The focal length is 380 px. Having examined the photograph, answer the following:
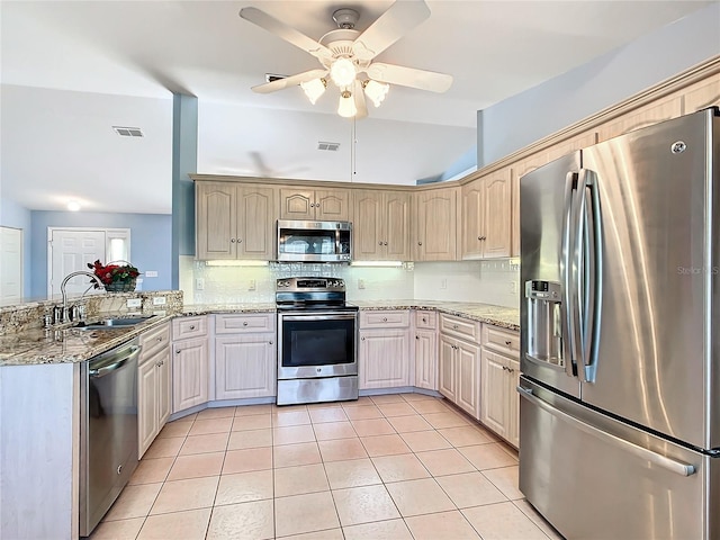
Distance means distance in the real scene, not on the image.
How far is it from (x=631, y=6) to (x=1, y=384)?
3678 millimetres

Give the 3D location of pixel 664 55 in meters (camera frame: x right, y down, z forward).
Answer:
(1.88, -1.33, 2.35)

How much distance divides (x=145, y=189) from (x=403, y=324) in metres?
5.75

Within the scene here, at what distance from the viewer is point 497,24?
243cm

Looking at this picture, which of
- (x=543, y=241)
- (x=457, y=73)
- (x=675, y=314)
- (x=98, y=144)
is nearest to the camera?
(x=675, y=314)

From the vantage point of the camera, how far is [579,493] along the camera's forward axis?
1.61 metres

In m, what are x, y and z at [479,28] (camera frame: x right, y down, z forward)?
(0.79, -1.58, 2.48)

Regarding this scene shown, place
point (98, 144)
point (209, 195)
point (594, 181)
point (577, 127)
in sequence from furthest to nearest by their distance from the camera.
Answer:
1. point (98, 144)
2. point (209, 195)
3. point (577, 127)
4. point (594, 181)

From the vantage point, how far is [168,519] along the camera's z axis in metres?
1.87

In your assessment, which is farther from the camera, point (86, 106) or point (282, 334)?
point (86, 106)

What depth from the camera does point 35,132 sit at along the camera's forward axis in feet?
16.4

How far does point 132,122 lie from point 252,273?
2544 mm

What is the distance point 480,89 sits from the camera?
11.0 feet

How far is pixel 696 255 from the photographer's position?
1.20 meters

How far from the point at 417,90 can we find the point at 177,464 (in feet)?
11.3

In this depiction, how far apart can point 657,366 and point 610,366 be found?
0.58 feet

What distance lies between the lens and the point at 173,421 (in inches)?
121

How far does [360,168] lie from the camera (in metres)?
5.88

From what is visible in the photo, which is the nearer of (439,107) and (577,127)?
(577,127)

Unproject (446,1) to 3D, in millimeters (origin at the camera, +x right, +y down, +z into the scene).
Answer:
(507, -1580, 2232)

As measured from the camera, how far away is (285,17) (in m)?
2.37

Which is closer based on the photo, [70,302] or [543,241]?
[543,241]

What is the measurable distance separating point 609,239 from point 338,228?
268 centimetres
